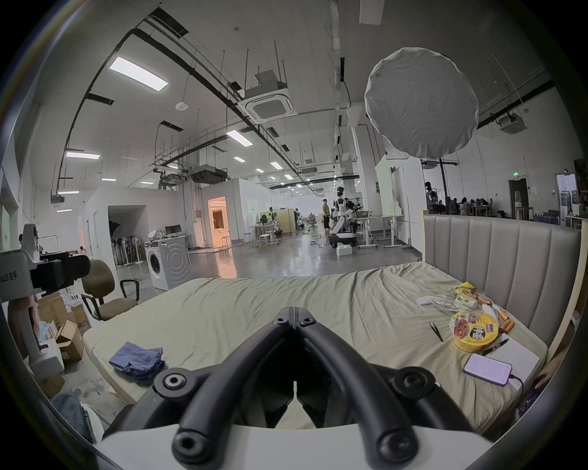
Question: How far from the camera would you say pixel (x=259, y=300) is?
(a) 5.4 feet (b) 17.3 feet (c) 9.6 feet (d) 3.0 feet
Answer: (d)

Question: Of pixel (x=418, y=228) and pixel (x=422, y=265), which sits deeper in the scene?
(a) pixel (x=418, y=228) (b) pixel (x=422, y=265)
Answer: (a)

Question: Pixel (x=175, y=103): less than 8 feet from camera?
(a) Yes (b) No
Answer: (b)

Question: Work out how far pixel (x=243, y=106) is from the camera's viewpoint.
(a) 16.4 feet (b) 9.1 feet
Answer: (b)

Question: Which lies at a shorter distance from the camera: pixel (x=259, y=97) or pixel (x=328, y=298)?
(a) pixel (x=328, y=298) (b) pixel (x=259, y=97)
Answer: (a)

